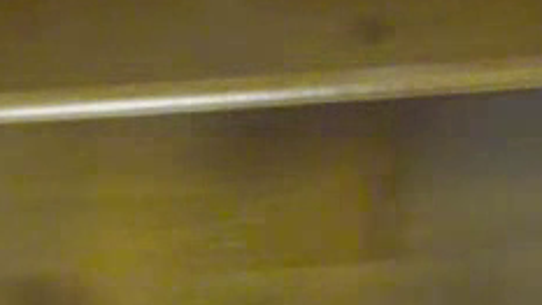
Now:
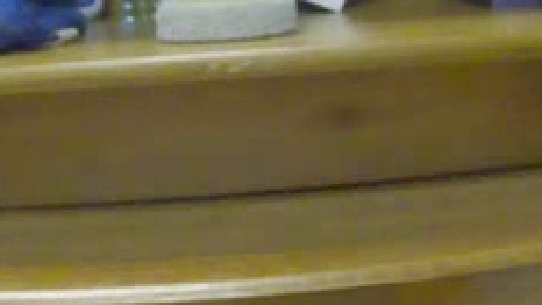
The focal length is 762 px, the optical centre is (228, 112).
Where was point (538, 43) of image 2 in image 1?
out of view
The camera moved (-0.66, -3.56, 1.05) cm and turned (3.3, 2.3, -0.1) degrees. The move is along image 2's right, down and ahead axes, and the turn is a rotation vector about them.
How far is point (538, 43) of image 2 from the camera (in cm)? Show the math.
Match in image 1: out of view, so can't triangulate
Depth ≈ 33.3 cm
